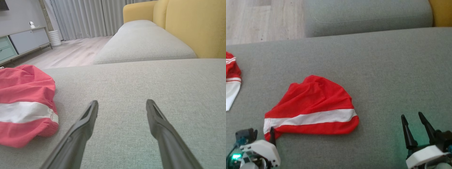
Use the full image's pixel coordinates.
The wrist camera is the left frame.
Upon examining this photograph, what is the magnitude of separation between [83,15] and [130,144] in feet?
13.325

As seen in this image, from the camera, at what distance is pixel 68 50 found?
8.481ft

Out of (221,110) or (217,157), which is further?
(221,110)

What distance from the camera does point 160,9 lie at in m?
1.566

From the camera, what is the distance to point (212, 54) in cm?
50.3

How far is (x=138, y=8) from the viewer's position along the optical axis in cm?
246.5

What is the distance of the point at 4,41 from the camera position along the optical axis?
6.327 ft

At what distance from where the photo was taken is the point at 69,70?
17.41 inches

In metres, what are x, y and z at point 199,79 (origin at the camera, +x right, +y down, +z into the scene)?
(0.204, -0.013, 0.266)

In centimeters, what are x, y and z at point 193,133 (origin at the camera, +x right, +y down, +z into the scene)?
(11.7, 7.0, 15.7)

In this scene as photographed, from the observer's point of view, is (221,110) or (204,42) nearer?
(221,110)

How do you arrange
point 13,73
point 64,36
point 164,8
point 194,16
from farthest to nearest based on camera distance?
point 64,36
point 164,8
point 194,16
point 13,73

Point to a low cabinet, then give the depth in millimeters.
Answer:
[2,46], 1892 millimeters

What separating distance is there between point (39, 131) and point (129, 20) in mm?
2887

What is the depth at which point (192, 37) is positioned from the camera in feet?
2.158

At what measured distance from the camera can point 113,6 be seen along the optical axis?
3.318 metres

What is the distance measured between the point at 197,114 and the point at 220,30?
48.3 cm

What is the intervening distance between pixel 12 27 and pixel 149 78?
313.2 cm
